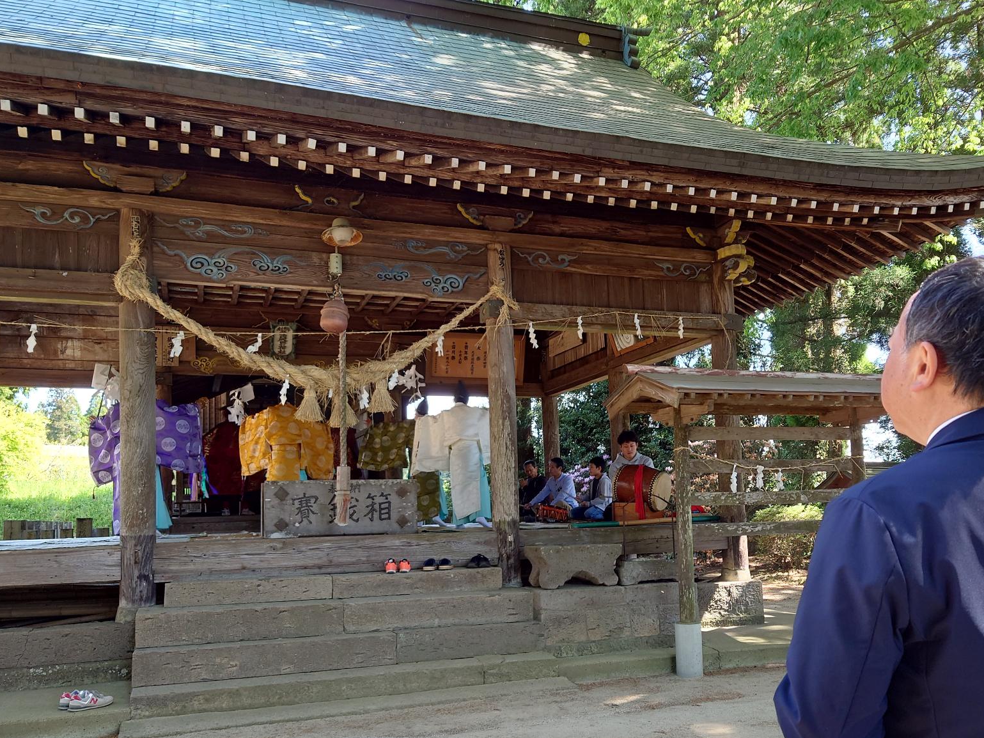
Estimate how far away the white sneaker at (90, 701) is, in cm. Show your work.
Opposite edges: (68, 703), (113, 698)
Real size across the line of sight ≈ 31.3 cm
Apparent size = √((113 - 68)² + (703 - 698)²) = 45 px
Focal length ≈ 790 px
Depth = focal length × real size / apparent size = 790 × 31.3 / 45 = 549.5 cm
